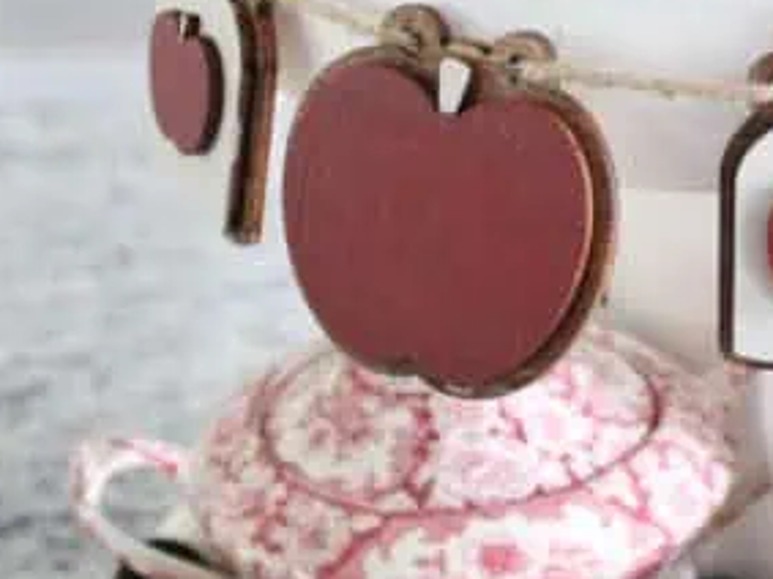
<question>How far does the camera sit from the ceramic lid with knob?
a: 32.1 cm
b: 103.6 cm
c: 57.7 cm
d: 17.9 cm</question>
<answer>b</answer>
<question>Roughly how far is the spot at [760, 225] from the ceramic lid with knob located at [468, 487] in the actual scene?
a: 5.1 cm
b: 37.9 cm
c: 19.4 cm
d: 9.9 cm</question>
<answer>c</answer>
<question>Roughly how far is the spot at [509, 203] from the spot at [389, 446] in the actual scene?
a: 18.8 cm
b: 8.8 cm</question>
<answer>a</answer>
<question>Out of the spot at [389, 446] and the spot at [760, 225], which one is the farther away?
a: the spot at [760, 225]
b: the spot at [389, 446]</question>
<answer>b</answer>
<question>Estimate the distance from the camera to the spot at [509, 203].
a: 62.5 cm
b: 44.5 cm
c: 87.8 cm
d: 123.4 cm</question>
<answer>c</answer>
